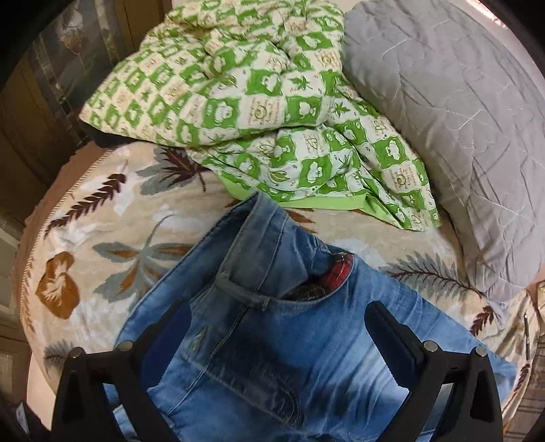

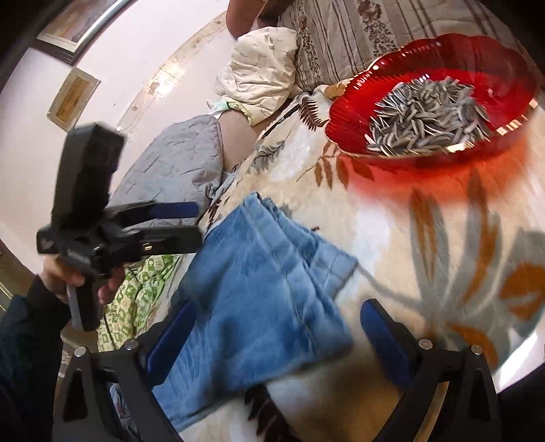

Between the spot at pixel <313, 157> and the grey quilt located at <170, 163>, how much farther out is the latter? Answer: Approx. 28.1 cm
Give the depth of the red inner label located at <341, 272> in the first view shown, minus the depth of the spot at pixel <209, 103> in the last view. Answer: -41.8 cm
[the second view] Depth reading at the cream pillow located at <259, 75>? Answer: Approx. 50.6 cm
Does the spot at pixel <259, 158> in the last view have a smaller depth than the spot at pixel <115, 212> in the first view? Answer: No
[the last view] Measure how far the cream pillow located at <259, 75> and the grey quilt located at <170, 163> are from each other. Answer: Approx. 39.1 cm
